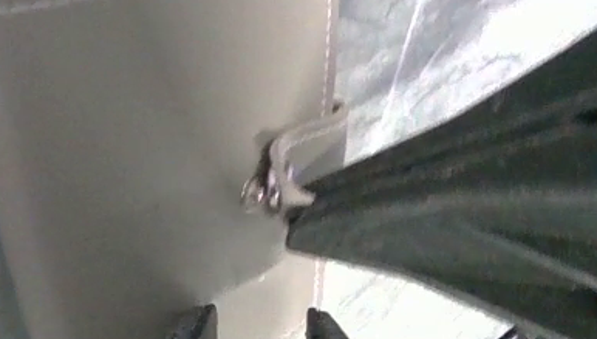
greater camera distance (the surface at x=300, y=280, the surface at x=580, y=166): The surface at x=300, y=280.
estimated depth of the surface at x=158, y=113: 0.12 m.
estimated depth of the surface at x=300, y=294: 0.18 m.
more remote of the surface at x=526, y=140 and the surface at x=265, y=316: The surface at x=265, y=316.
